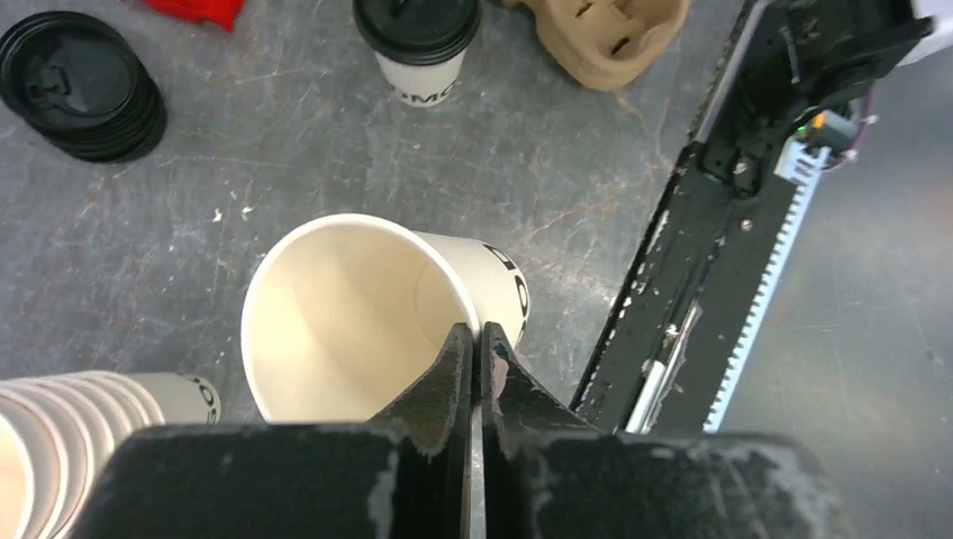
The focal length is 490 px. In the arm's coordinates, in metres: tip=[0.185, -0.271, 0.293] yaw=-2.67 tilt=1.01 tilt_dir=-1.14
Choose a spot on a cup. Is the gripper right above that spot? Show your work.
Cup: at (365, 286)
Going straight down, the gripper lands at: (459, 332)
Gap right in the picture ≈ -0.042 m
Gap up in the picture ≈ 0.018 m
Picture right, in the arm's axes = (cos(yaw), sin(yaw)) = (cos(-2.67), sin(-2.67)) = (-0.891, -0.454)
Picture up, in the arm's axes = (-sin(yaw), cos(yaw)) = (0.454, -0.891)
Move = gap right × picture right + gap up × picture up = -0.042 × (-0.891, -0.454) + 0.018 × (0.454, -0.891) = (0.046, 0.003) m
Goal = tip + move = (0.185, -0.271) + (0.046, 0.003) = (0.231, -0.268) m
Length of the move = √(0.046² + 0.003²) = 0.046 m
Lined up (within 0.02 m)? 0.046 ≥ 0.02, so no
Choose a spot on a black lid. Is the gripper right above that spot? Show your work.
Black lid: at (418, 30)
Going straight down, the gripper lands at: (459, 332)
Gap right in the picture ≈ -0.031 m
Gap up in the picture ≈ 0.204 m
Picture right, in the arm's axes = (cos(yaw), sin(yaw)) = (cos(-2.67), sin(-2.67)) = (-0.891, -0.454)
Picture up, in the arm's axes = (-sin(yaw), cos(yaw)) = (0.454, -0.891)
Move = gap right × picture right + gap up × picture up = -0.031 × (-0.891, -0.454) + 0.204 × (0.454, -0.891) = (0.120, -0.168) m
Goal = tip + move = (0.185, -0.271) + (0.120, -0.168) = (0.305, -0.439) m
Length of the move = √(0.120² + (-0.168)²) = 0.206 m
Lined up (within 0.02 m)? 0.206 ≥ 0.02, so no
